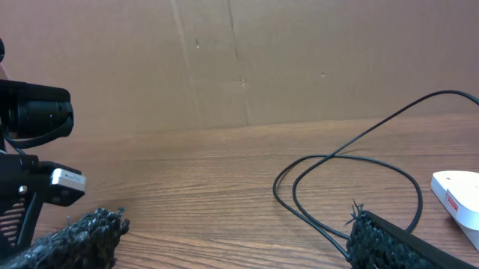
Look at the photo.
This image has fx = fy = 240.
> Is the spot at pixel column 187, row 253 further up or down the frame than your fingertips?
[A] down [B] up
[A] down
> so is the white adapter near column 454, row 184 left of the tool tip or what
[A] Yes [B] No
[B] No
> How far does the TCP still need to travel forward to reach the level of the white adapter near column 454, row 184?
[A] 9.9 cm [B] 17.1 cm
[B] 17.1 cm
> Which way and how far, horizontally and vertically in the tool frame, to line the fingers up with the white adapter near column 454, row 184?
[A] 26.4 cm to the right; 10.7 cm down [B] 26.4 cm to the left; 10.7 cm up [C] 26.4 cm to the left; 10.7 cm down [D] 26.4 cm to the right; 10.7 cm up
[A] 26.4 cm to the right; 10.7 cm down
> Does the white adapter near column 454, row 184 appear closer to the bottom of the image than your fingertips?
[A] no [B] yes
[A] no
